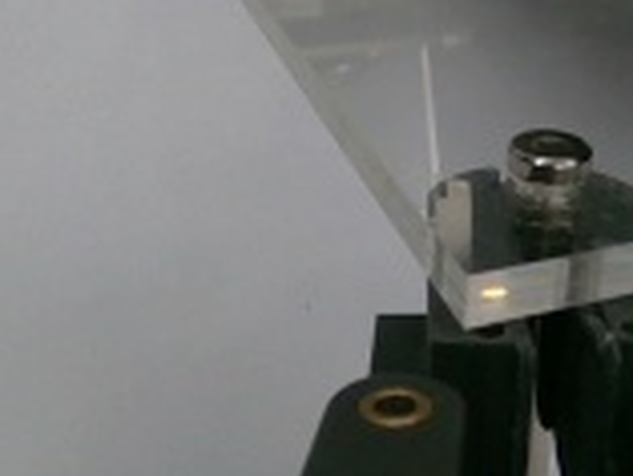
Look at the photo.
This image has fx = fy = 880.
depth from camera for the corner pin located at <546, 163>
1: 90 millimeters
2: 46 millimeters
1
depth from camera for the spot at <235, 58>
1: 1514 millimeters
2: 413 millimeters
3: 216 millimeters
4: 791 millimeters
3
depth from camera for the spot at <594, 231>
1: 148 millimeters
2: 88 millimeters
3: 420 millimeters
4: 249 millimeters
2
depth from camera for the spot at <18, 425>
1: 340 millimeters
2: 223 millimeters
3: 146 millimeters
3
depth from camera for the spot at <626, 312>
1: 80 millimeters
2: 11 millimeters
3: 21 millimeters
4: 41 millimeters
1
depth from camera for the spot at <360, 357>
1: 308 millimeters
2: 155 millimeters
2
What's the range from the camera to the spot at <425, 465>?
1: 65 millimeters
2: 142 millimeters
1
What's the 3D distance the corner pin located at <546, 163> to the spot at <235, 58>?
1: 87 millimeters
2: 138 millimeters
2
